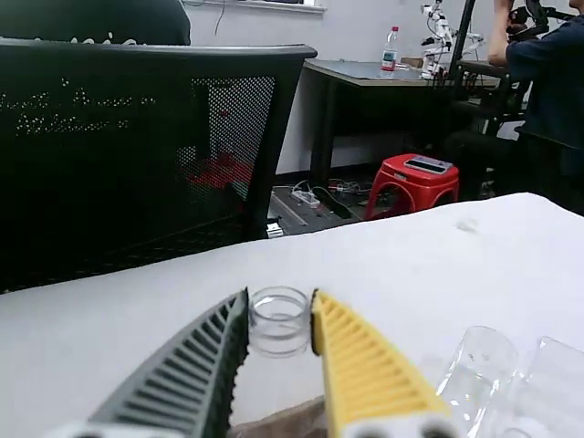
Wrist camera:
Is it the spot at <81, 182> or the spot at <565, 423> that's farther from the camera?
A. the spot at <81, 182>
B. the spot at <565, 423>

A

